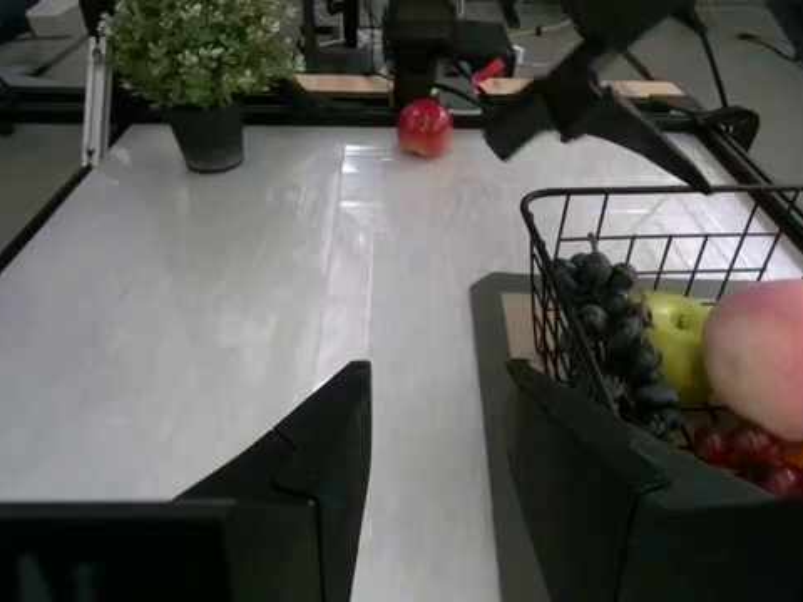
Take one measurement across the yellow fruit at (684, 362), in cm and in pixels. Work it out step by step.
True size: about 6.9 cm
Edges: (673, 294), (691, 406)
Apparent size = sqrt((691 - 673)^2 + (406 - 294)^2) = 113 px
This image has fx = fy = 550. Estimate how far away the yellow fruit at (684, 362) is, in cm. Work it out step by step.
Depth = focal length * true size / apparent size = 550 * 6.9 / 113 = 33.6 cm
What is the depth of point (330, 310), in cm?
42.9
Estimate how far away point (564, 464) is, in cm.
7.7
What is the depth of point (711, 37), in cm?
341.0
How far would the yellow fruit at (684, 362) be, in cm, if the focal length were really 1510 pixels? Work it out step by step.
Depth = focal length * true size / apparent size = 1510 * 6.9 / 113 = 92.2 cm
